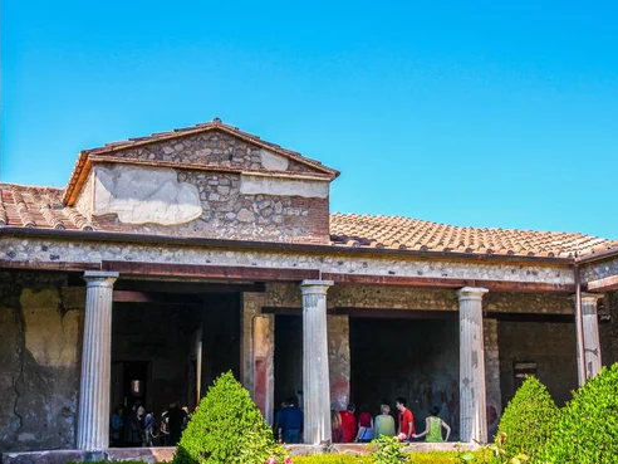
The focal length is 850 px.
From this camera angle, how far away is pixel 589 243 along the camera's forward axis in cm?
1400

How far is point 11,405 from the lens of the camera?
12.0 metres

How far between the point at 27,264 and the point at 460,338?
6.29m

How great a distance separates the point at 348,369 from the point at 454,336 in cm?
192

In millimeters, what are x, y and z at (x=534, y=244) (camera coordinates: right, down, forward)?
(3867, 215, 14651)

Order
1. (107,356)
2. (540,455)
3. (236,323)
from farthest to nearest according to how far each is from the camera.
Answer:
(236,323)
(107,356)
(540,455)

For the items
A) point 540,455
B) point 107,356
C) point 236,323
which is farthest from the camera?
point 236,323

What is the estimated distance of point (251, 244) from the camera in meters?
11.4

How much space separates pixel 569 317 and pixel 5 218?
967 cm

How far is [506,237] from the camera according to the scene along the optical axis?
15.7 metres

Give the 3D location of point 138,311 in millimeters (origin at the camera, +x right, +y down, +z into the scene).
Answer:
(-3434, 1597, 17103)

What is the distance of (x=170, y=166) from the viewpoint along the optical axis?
38.8 ft

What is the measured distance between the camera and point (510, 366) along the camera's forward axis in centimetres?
1614

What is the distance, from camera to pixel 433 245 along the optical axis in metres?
12.6

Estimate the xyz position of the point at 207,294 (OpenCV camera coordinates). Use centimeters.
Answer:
(-176, 109, 1475)

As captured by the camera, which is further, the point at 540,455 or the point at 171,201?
the point at 171,201

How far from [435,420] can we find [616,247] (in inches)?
141

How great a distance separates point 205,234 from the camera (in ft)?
38.6

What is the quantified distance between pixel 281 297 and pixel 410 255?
97.6 inches

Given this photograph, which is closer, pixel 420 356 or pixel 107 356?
pixel 107 356

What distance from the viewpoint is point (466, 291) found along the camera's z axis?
12.6 meters

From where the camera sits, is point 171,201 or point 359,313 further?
point 359,313

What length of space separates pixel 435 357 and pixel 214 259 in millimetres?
5598
